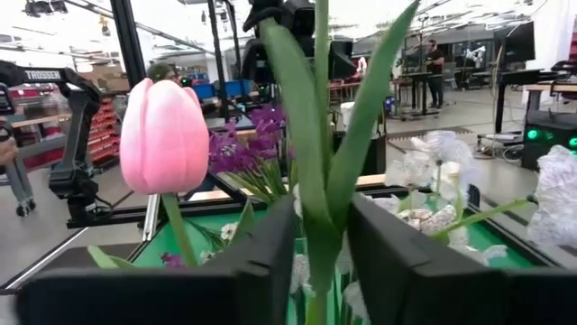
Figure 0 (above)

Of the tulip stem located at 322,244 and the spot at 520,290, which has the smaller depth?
The spot at 520,290.
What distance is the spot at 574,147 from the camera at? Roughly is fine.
Approximately 257 cm.
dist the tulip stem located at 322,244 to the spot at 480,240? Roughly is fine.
Best guess: 58 cm.
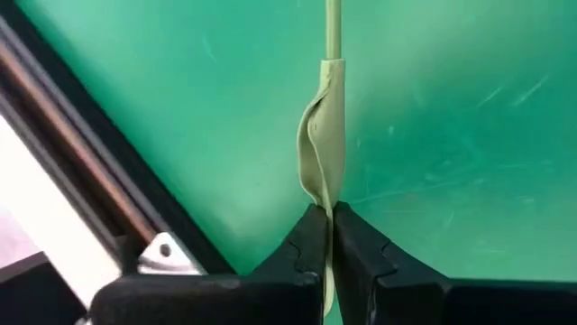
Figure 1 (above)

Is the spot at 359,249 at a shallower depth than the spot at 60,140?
Yes.
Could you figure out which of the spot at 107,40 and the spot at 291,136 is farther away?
the spot at 107,40
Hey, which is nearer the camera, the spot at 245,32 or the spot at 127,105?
Going with the spot at 245,32.
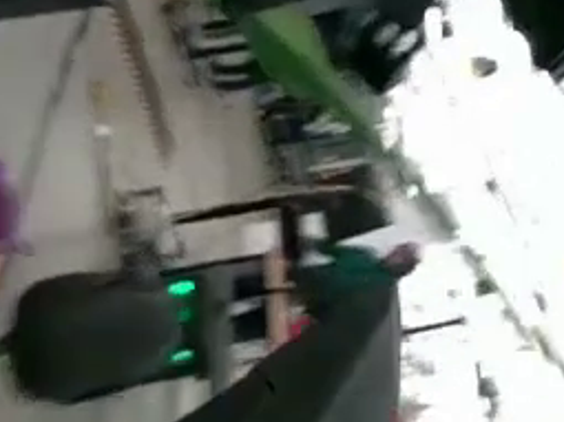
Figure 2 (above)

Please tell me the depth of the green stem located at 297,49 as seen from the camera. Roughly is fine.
It's 22 cm away.
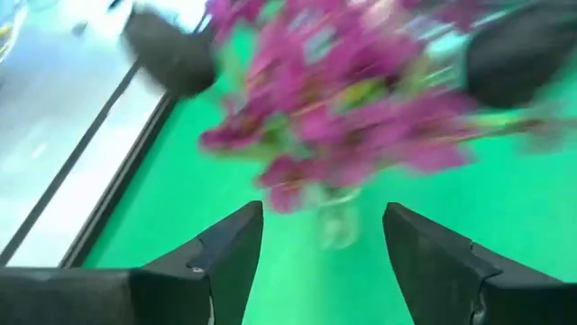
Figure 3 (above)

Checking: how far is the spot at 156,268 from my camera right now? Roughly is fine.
Approximately 6 cm.
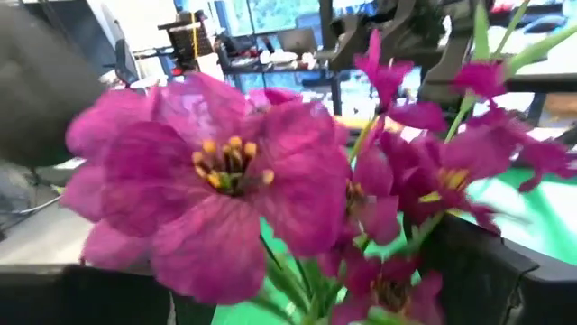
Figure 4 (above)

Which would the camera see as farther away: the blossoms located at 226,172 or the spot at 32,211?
The spot at 32,211 is more distant.
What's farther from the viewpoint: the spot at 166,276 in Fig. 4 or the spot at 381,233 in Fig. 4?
My answer is the spot at 381,233 in Fig. 4.
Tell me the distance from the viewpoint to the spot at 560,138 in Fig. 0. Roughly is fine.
267 cm, roughly.
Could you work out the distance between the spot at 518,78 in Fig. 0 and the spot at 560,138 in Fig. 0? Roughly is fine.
Somewhere around 88 cm.
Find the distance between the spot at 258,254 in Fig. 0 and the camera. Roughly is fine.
The camera is 6 cm from the spot at 258,254 in Fig. 0.
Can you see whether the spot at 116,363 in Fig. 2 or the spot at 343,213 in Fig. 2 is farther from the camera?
I think the spot at 343,213 in Fig. 2.
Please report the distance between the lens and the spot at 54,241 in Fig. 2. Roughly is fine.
323 cm, roughly.
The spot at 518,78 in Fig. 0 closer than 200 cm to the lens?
No.
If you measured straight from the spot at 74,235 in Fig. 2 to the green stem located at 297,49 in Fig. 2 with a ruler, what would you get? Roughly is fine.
The distance is about 335 cm.
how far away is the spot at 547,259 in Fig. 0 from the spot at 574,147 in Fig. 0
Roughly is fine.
~301 cm
